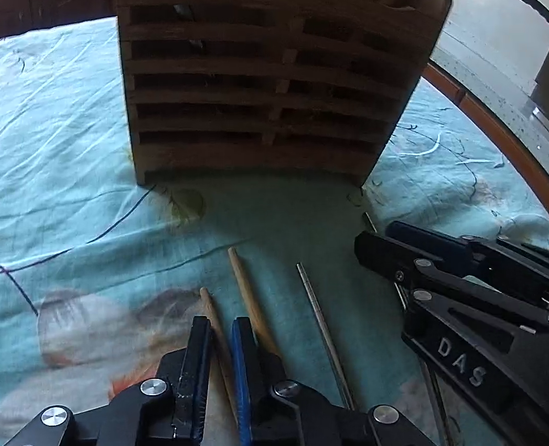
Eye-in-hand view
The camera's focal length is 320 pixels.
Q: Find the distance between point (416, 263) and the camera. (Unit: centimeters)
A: ~12.2 centimetres.
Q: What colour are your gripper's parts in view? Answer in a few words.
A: Mostly black, with silver screws
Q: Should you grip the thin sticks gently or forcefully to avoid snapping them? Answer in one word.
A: Gently
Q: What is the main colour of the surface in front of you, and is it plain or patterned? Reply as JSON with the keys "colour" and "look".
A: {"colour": "blue-green", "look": "patterned"}
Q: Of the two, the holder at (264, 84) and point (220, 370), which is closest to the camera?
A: Point (220, 370).
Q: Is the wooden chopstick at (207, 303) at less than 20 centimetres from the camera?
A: Yes.
